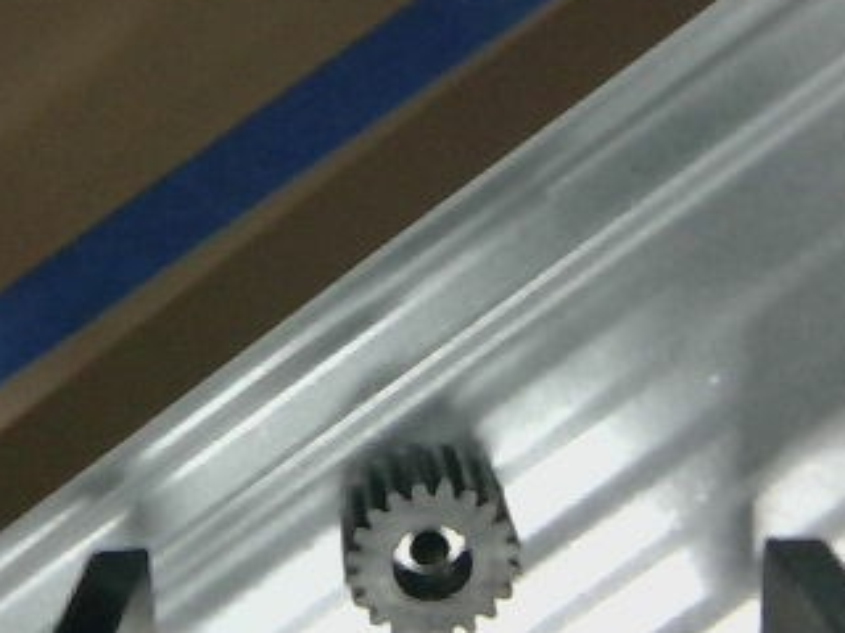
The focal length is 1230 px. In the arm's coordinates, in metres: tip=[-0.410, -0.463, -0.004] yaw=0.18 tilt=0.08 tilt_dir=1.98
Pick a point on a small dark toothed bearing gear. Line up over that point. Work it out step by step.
Small dark toothed bearing gear: at (426, 549)
Spot straight below the gripper: (452, 591)
Error right in the image ≈ -0.003 m
Error up in the image ≈ 0.007 m
Image right, in the arm's axes = (cos(yaw), sin(yaw)) = (cos(0.18), sin(0.18)) = (0.984, 0.179)
Image up, in the arm's axes = (-sin(yaw), cos(yaw)) = (-0.179, 0.984)
Move = error right × image right + error up × image up = -0.003 × (0.984, 0.179) + 0.007 × (-0.179, 0.984) = (-0.004, 0.006) m
New position = tip + move = (-0.410, -0.463) + (-0.004, 0.006) = (-0.414, -0.457) m
Distance to move = √((-0.004)² + 0.006²) = 0.007 m
Lined up to begin with (within 0.02 m)? 0.007 < 0.02, so yes
